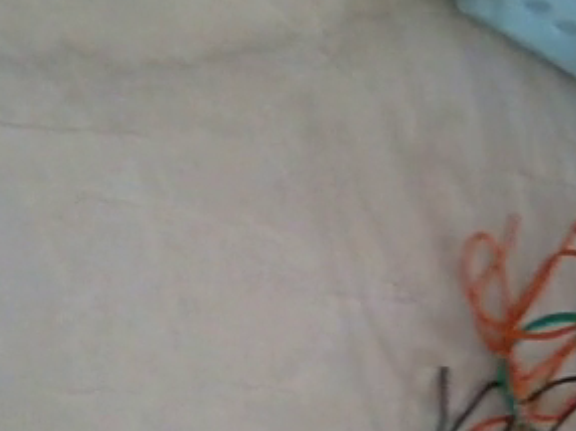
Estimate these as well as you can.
1. Farther one, the spot at pixel (244, 383) or the spot at pixel (524, 160)? Answer in a sentence.
The more distant is the spot at pixel (524, 160).
2. Depth check: which is nearer the camera, the spot at pixel (23, 15) or the spot at pixel (280, 141)? Tell me briefly.
the spot at pixel (23, 15)
3. How far from the camera would you say the spot at pixel (508, 89) is? Tell me briefly.
252 mm or so.
